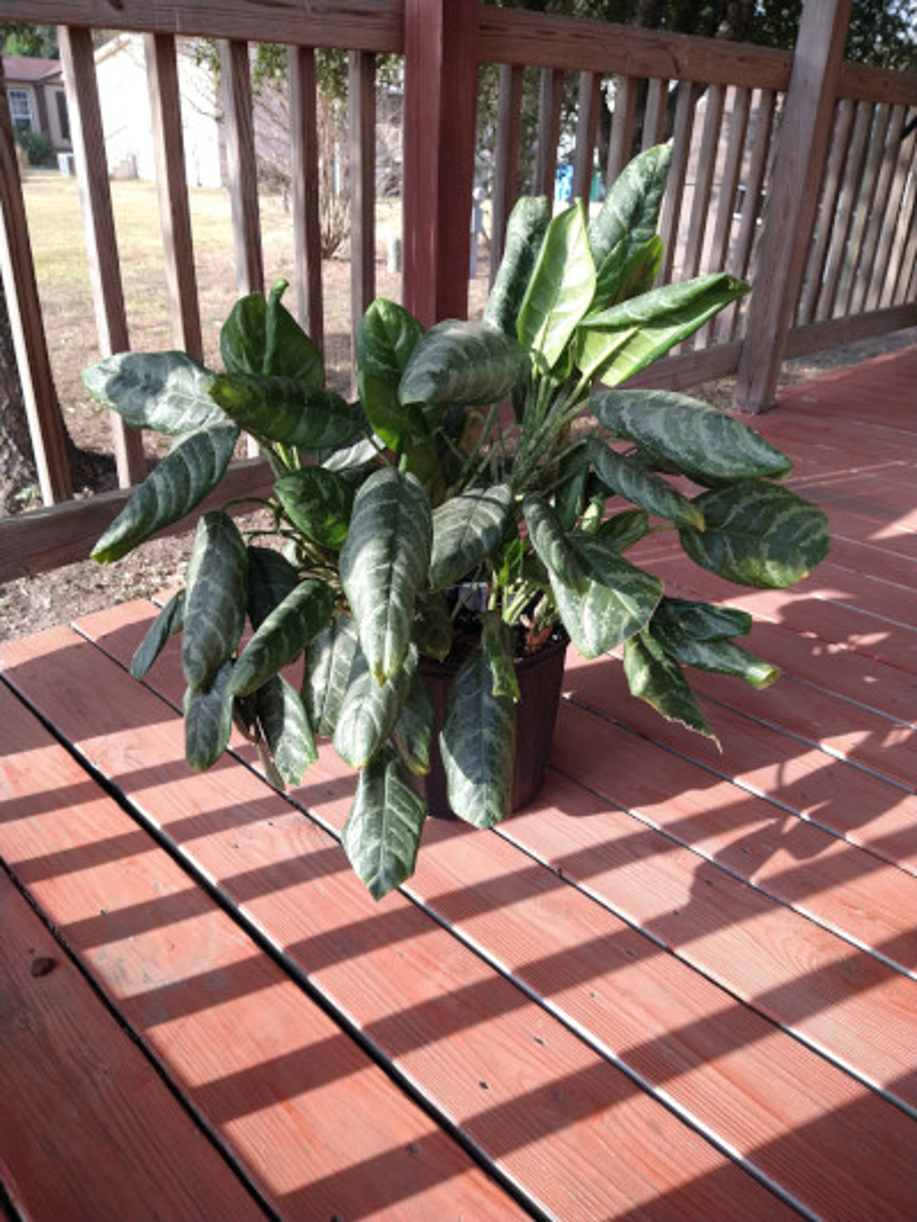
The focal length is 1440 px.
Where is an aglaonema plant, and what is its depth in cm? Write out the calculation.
Location: (457, 519)
Opposite edges: (134, 670), (739, 292)
Size in the image = √((739 − 134)² + (670 − 292)²) = 713 px
Real size ≈ 94.4 cm
Depth = focal length × real size ÷ size in the image = 1440 × 94.4 ÷ 713 = 190.7 cm
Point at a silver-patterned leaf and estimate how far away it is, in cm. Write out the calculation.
Location: (386, 565)
Opposite edges: (379, 682), (393, 468)
Size in the image = √((393 − 379)² + (682 − 468)²) = 214 px
Real size ≈ 25.4 cm
Depth = focal length × real size ÷ size in the image = 1440 × 25.4 ÷ 214 = 170.9 cm
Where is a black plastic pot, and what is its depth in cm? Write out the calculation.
Location: (528, 723)
Opposite edges: (427, 805), (567, 643)
Size in the image = √((567 − 427)² + (805 − 643)²) = 214 px
Real size ≈ 31.6 cm
Depth = focal length × real size ÷ size in the image = 1440 × 31.6 ÷ 214 = 212.6 cm
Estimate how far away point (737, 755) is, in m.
2.35
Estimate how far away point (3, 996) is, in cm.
184.8
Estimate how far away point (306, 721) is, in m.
1.94
